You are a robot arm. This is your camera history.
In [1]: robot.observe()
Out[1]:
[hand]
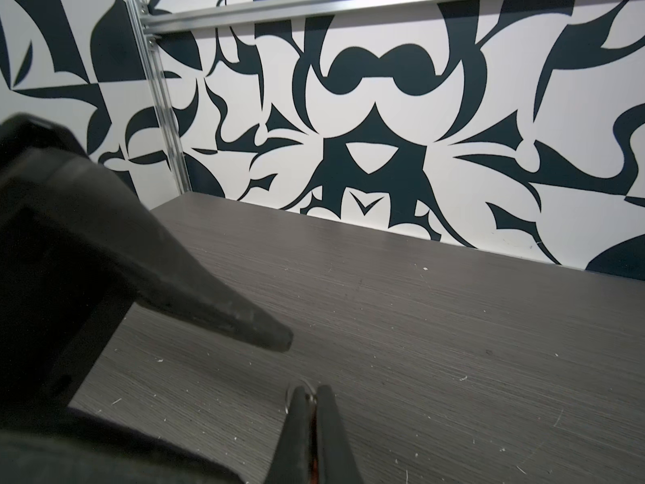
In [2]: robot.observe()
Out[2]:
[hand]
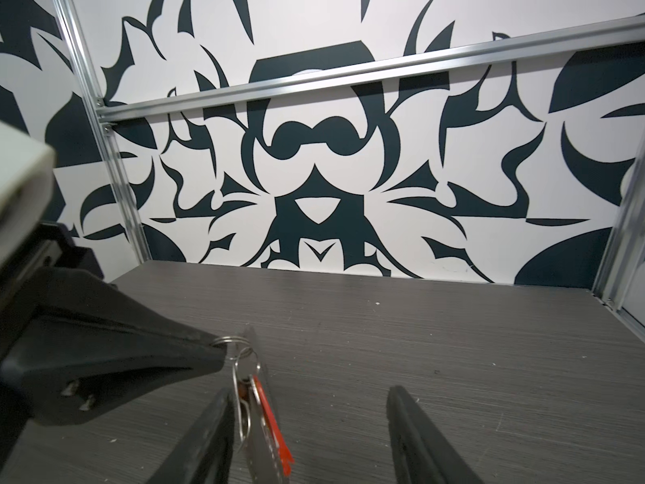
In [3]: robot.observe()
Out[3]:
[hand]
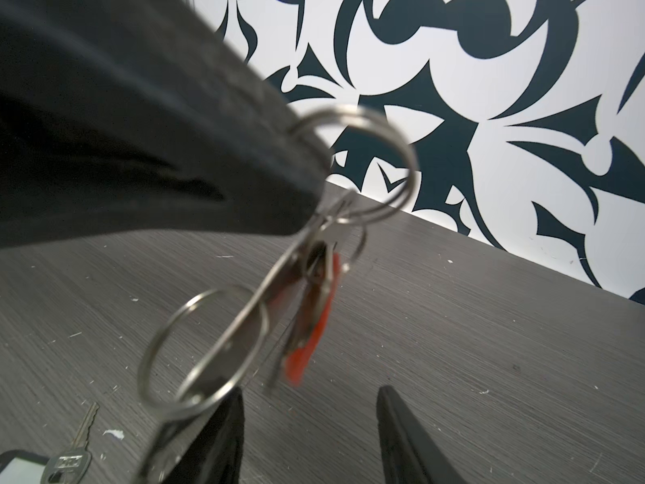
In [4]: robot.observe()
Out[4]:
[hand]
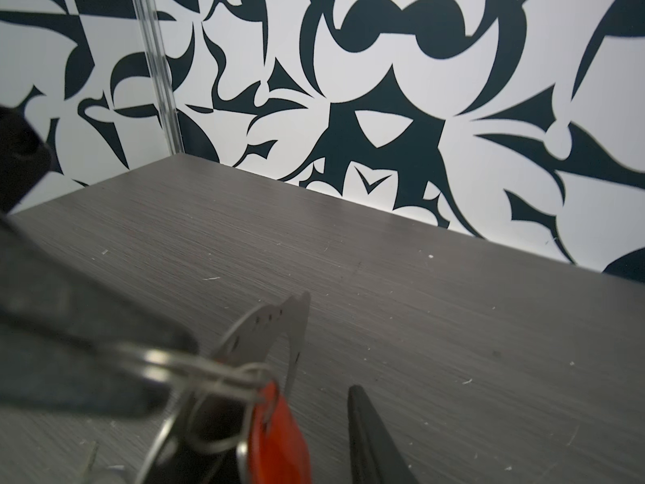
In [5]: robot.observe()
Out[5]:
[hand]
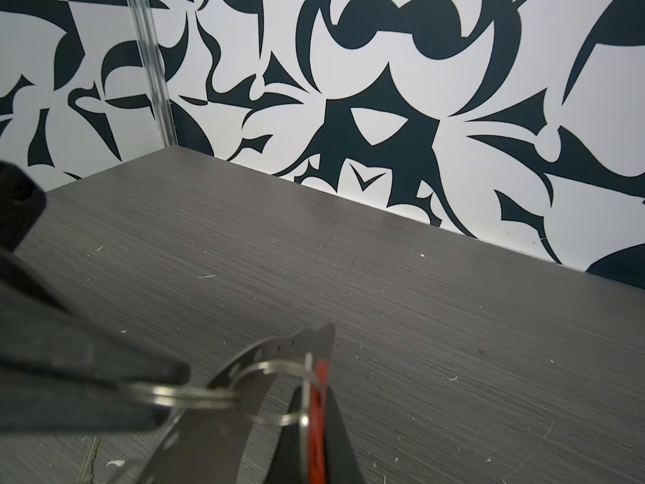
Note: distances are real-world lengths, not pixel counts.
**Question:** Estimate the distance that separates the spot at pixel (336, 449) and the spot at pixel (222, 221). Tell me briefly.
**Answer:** My estimate is 19.1 inches.

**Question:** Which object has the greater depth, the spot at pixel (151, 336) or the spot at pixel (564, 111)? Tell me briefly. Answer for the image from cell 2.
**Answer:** The spot at pixel (564, 111).

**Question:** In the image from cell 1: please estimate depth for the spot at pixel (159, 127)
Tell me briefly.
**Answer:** The camera is 29.9 inches from the spot at pixel (159, 127).

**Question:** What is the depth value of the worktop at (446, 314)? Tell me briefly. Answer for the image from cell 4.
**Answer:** 14.5 inches.

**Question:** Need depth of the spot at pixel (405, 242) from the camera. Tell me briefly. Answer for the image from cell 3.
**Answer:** 19.1 inches from the camera.

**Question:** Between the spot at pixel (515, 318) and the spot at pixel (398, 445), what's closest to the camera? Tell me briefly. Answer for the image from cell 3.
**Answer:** The spot at pixel (398, 445) is nearer.

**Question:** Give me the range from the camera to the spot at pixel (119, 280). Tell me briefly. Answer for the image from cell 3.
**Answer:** Depth: 12.7 inches.

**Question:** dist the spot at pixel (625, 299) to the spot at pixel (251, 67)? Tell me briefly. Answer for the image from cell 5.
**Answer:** Just about 30.7 inches.

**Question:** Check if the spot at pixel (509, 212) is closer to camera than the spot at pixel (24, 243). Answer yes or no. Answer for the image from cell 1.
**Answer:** No.

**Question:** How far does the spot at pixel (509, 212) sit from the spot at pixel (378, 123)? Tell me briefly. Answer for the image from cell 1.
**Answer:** About 12.1 inches apart.

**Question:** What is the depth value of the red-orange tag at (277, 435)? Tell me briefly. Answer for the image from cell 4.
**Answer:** 3.0 inches, roughly.

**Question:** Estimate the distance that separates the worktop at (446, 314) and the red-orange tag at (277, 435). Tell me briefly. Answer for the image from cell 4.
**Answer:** 13.5 inches or so.

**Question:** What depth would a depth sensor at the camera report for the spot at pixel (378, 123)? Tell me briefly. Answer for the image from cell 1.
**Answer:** The depth is 21.9 inches.

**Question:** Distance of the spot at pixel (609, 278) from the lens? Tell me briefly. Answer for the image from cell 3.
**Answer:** 18.6 inches from the camera.

